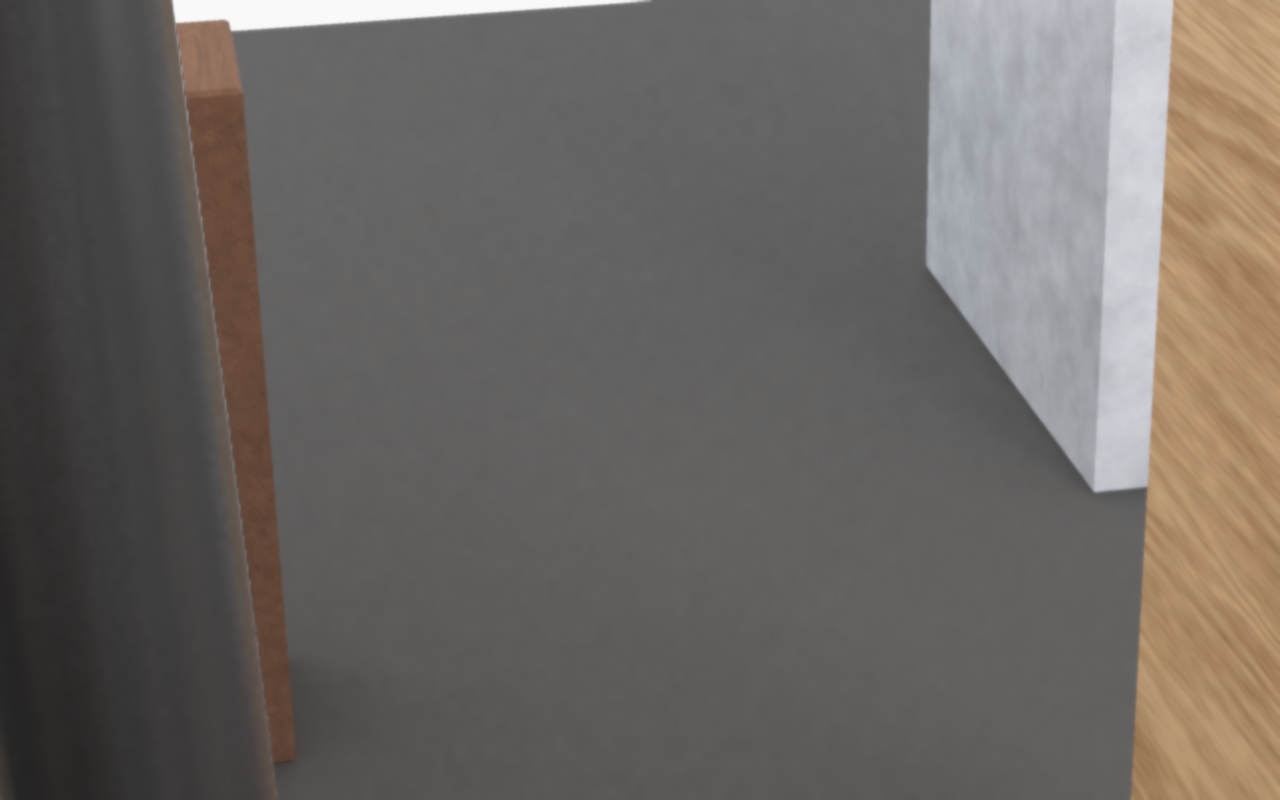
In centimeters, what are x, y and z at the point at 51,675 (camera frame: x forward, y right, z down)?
(49.1, -9.7, 4.6)

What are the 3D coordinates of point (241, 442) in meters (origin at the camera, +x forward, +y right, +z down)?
(2.448, -0.329, 0.035)

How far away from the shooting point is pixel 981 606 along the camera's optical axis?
9.234 feet

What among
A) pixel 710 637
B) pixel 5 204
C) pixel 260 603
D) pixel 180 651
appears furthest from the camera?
pixel 710 637

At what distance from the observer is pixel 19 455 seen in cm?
47.6

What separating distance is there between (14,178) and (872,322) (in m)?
3.027

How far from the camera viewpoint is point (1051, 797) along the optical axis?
8.203ft

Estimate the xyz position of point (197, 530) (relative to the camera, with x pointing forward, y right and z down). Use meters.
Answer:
(0.491, -0.073, 0.022)

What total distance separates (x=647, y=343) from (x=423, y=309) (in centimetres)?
29.1

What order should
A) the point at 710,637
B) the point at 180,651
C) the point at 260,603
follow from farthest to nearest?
the point at 710,637
the point at 260,603
the point at 180,651

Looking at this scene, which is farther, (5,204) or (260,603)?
(260,603)

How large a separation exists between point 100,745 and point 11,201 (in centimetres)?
9.5

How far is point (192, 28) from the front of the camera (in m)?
2.482

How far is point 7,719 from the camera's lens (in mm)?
500

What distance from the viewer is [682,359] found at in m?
3.374

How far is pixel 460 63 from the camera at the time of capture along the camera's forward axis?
4.415 m

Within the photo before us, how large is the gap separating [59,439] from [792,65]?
12.928ft

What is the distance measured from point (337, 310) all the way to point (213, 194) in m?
1.175

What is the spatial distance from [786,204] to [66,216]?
3.388 m

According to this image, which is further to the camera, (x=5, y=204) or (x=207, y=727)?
(x=207, y=727)

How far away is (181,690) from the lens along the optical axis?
49.6 cm

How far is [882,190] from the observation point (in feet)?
12.702
